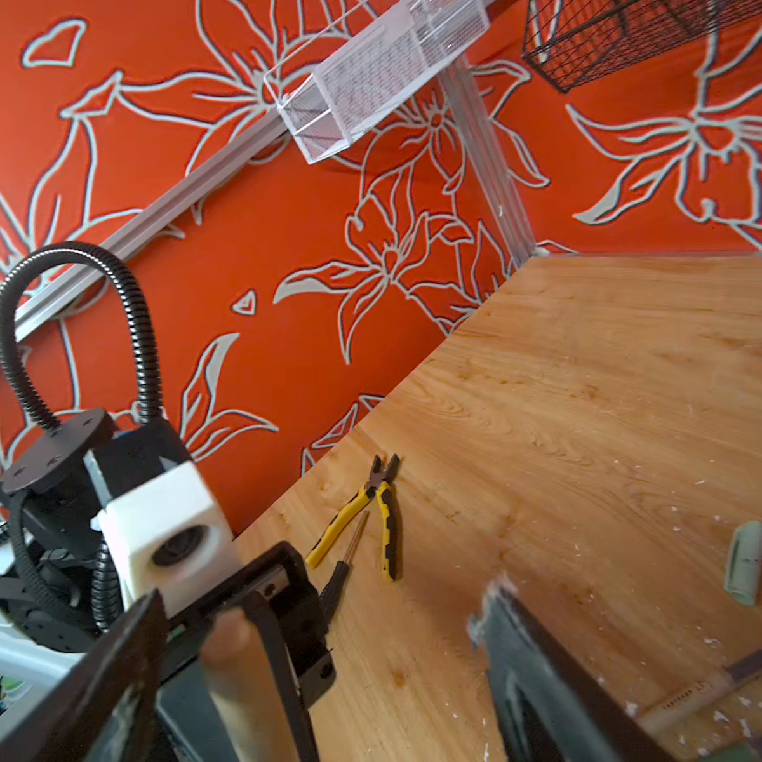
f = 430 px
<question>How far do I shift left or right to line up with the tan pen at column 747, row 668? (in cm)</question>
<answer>For the tan pen at column 747, row 668: 26 cm to the right.</answer>
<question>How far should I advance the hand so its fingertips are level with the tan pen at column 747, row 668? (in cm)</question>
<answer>I'd say 9 cm.</answer>
